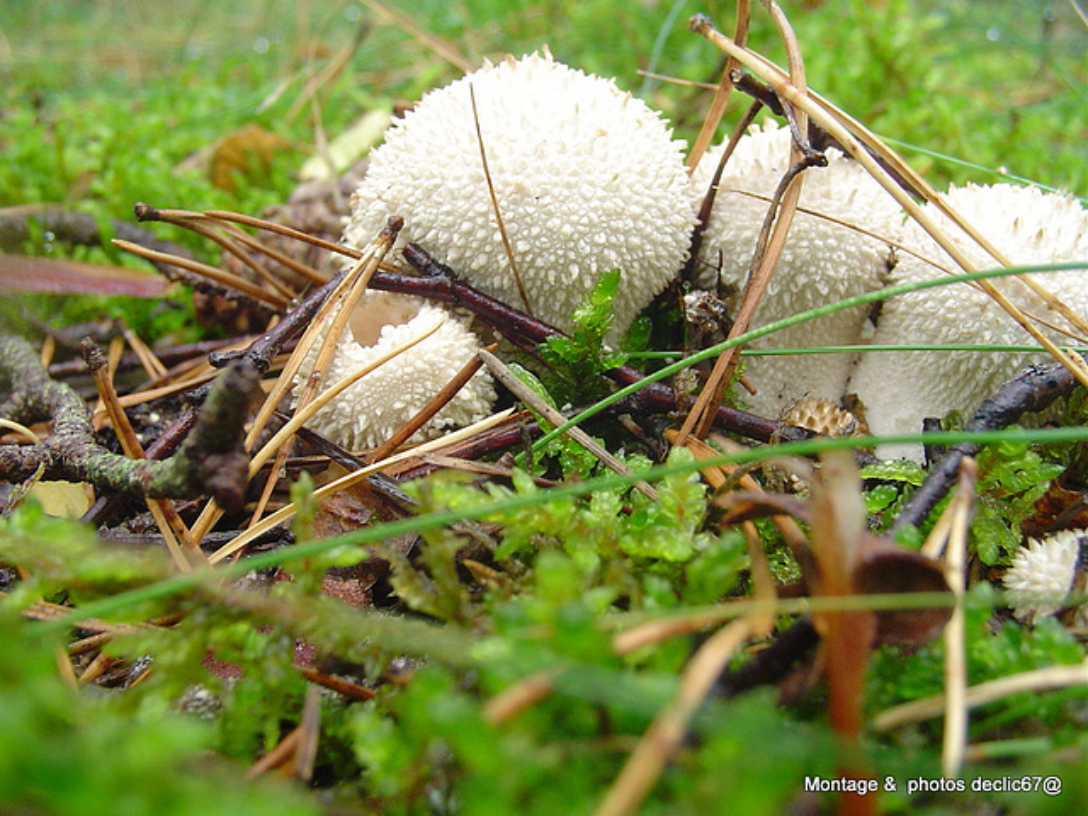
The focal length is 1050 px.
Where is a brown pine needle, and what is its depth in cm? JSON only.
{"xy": [497, 209], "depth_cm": 12.2}
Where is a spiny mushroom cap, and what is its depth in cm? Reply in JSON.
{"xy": [541, 182], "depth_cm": 12.1}
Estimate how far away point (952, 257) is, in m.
0.12
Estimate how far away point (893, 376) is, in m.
0.14
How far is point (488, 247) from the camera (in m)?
0.12
